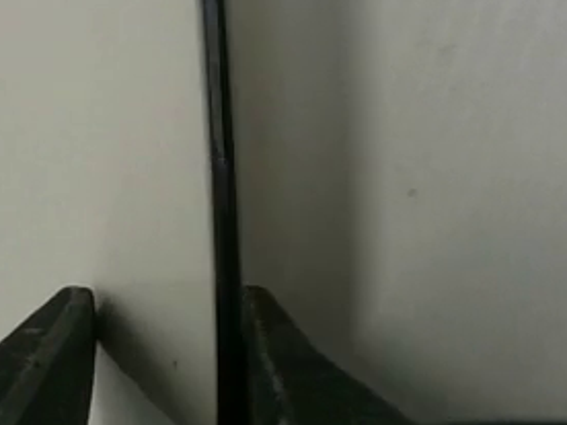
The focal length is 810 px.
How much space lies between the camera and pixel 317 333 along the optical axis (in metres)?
0.144

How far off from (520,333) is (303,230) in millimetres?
41

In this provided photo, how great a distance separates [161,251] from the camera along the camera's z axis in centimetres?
16.7

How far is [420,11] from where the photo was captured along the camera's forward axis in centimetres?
12.5

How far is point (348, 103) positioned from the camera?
0.135 m

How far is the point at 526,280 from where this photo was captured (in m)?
0.119

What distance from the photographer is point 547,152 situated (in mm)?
116

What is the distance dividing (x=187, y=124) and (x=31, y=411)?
77 mm

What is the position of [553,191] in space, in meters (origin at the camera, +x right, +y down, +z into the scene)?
(0.037, -0.003, 0.116)

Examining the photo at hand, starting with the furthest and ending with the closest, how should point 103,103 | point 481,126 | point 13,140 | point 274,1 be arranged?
point 13,140, point 103,103, point 274,1, point 481,126

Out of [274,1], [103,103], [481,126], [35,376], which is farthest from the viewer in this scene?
[103,103]

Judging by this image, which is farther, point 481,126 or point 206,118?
point 206,118

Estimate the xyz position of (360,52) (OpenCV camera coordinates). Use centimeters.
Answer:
(1.2, -2.6, 13.3)

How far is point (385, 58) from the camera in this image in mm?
130

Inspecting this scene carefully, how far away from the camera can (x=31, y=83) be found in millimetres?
189

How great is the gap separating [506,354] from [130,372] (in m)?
0.087

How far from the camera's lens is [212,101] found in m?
0.149

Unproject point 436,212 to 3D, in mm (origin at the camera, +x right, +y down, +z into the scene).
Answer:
(23, 0, 127)

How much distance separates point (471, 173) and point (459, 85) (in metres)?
0.013

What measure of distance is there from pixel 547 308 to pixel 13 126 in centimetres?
13.5

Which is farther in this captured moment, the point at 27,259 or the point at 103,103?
the point at 27,259

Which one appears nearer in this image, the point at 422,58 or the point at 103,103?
the point at 422,58
